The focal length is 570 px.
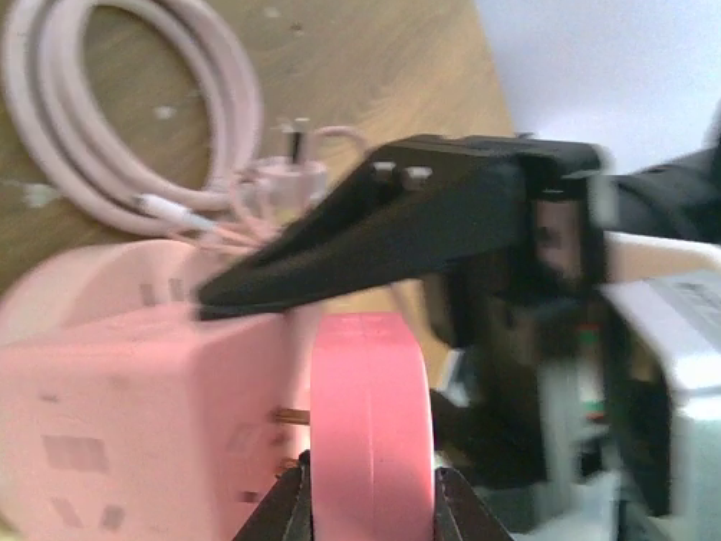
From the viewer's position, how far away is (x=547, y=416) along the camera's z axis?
0.15 metres

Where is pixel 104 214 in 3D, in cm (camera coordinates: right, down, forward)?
(-9.3, -2.0, 20.8)

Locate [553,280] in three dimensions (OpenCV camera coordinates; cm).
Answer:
(5.2, 0.3, 15.1)

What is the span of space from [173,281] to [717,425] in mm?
154

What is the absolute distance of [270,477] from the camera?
0.397 feet

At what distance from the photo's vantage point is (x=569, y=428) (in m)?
0.15

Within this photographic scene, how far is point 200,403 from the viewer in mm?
106

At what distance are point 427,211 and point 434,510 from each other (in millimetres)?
68

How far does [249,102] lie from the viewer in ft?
0.90

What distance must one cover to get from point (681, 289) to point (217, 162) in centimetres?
20.1

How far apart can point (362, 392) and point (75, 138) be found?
0.552 feet

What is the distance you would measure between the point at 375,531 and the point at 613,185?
5.80 inches

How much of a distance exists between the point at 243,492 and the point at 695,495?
0.275 ft

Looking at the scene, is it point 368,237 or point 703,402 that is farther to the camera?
point 368,237

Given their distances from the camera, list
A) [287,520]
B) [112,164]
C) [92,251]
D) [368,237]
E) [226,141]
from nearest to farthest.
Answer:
[287,520]
[368,237]
[92,251]
[112,164]
[226,141]

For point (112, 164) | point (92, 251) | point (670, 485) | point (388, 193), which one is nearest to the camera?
point (670, 485)

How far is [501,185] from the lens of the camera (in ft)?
0.42

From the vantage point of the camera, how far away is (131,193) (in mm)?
219

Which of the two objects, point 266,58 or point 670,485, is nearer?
point 670,485

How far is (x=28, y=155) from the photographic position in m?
0.19

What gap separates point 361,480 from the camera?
77 millimetres

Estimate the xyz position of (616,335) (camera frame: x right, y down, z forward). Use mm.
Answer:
(56, 14, 120)
